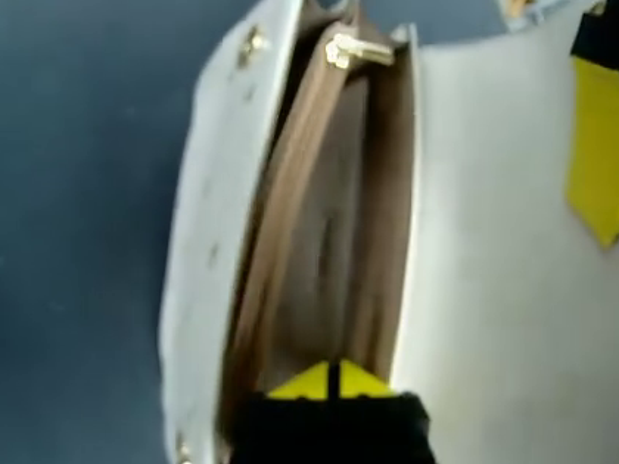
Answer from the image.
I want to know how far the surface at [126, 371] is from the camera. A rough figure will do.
Approximately 0.15 m.
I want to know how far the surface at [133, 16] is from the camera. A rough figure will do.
Approximately 0.16 m.
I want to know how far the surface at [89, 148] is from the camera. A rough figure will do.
Approximately 0.15 m.
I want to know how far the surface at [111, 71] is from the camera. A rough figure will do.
Approximately 0.15 m.
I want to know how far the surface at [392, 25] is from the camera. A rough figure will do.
Approximately 0.25 m.
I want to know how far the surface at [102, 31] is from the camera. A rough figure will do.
Approximately 0.15 m.
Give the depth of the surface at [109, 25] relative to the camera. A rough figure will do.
The surface at [109, 25] sits about 0.15 m away.
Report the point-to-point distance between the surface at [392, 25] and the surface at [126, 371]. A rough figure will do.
They're about 0.35 m apart.
